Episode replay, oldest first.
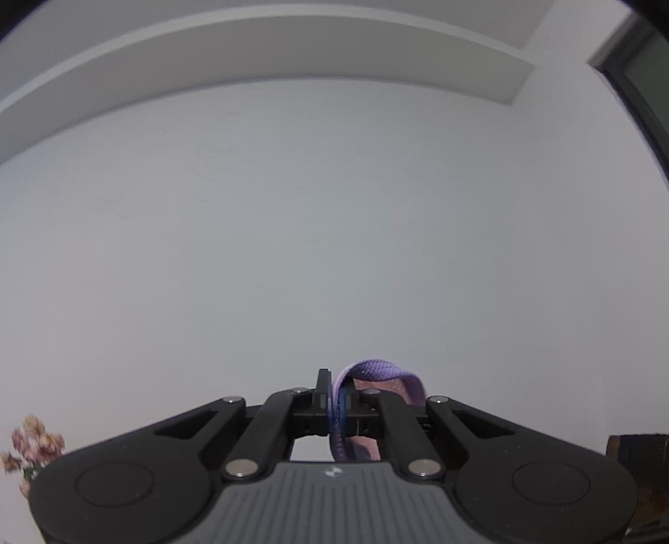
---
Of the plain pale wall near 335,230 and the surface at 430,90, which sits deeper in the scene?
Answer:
The surface at 430,90.
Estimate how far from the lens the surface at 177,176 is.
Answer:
About 0.866 metres.
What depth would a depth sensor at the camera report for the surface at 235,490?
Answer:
About 0.052 metres.
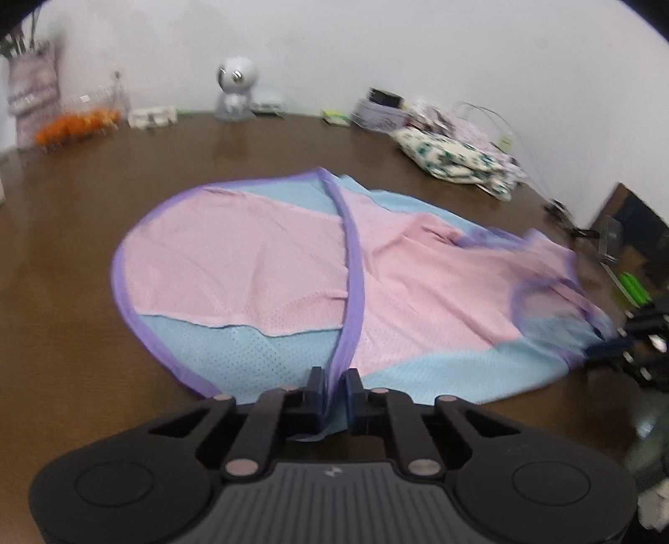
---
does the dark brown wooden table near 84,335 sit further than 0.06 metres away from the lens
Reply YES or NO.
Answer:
YES.
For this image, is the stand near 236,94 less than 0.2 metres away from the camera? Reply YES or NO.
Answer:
NO.
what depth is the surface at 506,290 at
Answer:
About 0.244 metres.
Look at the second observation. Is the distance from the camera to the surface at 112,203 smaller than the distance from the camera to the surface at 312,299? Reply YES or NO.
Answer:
NO.
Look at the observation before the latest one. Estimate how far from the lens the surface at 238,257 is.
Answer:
About 0.842 metres.
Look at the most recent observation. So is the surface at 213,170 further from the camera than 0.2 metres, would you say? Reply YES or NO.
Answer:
YES.
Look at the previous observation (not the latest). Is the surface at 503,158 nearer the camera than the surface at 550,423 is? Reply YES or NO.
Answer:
NO.
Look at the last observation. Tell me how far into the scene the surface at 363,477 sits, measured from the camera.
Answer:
About 0.055 metres.
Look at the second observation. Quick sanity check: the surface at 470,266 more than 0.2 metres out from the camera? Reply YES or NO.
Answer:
YES.
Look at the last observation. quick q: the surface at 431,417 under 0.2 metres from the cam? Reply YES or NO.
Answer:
YES.
